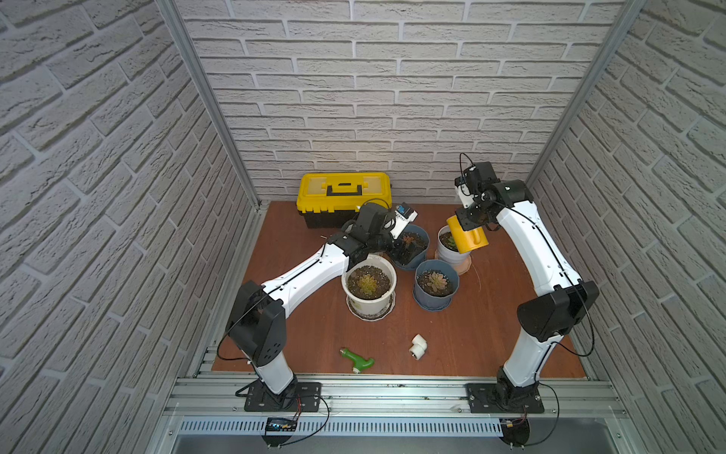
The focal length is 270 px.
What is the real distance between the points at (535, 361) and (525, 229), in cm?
29.2
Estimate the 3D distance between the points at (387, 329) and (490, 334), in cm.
32.8
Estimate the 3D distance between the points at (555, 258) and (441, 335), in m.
0.48
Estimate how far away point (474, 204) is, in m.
0.66
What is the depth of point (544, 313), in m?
0.48
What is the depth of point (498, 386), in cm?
67.8
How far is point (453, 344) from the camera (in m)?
0.85
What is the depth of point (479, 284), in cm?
98.7
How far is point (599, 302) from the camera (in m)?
0.81
